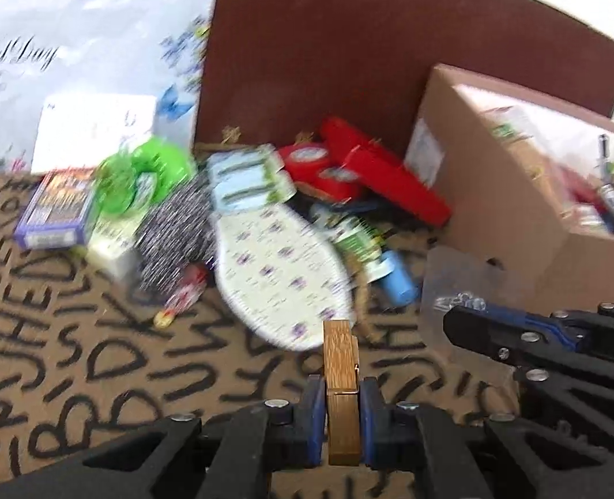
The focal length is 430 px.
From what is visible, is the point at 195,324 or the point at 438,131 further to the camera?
the point at 438,131

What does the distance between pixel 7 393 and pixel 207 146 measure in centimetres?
31.1

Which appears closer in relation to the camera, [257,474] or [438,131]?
[257,474]

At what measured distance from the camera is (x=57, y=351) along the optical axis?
0.769 ft

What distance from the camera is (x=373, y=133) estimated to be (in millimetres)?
447

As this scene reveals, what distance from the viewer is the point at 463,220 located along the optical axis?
321 millimetres

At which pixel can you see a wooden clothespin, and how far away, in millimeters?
(342, 393), 126 millimeters

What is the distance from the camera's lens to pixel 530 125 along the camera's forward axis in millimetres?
432

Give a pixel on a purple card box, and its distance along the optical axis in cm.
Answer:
[56, 206], 29.2 cm

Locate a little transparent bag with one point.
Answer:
(459, 284)

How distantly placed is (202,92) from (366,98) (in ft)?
0.55

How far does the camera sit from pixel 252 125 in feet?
1.41

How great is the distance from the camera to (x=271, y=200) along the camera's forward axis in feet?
1.11

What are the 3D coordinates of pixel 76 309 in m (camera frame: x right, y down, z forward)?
(-0.160, 0.038, 0.264)

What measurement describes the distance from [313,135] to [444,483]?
0.41 metres

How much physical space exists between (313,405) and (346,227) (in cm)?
24.3

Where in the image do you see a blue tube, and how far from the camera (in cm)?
[399,281], 30.5 cm

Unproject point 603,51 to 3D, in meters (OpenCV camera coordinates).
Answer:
(0.352, -0.253, 0.389)

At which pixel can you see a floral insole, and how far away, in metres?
[281, 272], 0.280 metres

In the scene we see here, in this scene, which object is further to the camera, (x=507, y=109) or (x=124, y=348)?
(x=507, y=109)

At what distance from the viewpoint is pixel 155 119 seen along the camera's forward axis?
0.41m

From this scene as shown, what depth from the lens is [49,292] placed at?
270 mm

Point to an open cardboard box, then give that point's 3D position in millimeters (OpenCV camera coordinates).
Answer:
(551, 237), at (137, -9, 213)
